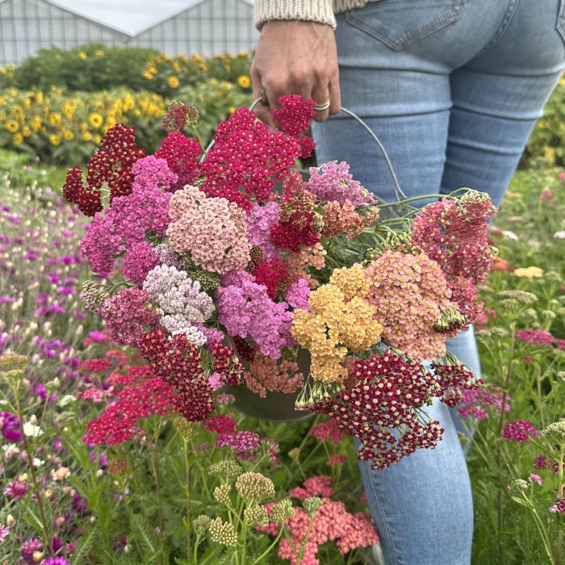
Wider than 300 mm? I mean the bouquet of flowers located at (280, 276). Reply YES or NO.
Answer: YES
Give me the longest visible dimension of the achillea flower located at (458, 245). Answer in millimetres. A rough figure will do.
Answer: Physically, the achillea flower located at (458, 245) is about 109 mm in length.
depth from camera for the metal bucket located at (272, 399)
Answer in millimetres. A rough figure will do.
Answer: The camera sees the metal bucket located at (272, 399) at a depth of 930 mm.
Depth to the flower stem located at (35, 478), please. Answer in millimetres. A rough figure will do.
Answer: The flower stem located at (35, 478) appears at a camera distance of 916 mm.
